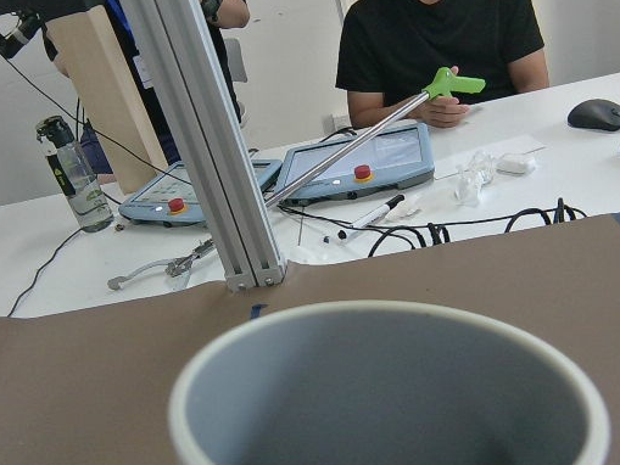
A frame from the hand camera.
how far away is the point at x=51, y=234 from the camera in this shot approx. 121.2 centimeters
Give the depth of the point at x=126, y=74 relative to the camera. approx. 121.7 centimeters
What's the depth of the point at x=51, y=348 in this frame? approx. 64.8 centimeters
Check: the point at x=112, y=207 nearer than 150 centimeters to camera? yep
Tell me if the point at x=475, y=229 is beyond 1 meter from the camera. nope
